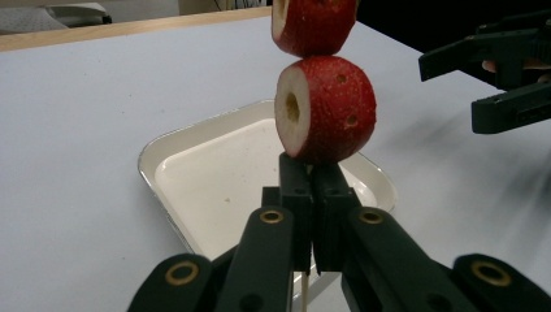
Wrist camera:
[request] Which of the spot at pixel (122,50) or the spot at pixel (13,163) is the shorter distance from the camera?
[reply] spot at pixel (13,163)
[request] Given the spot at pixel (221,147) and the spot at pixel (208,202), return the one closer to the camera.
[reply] spot at pixel (208,202)
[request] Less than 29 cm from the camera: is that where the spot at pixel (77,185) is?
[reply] Yes
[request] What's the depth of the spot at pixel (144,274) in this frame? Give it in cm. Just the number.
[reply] 16
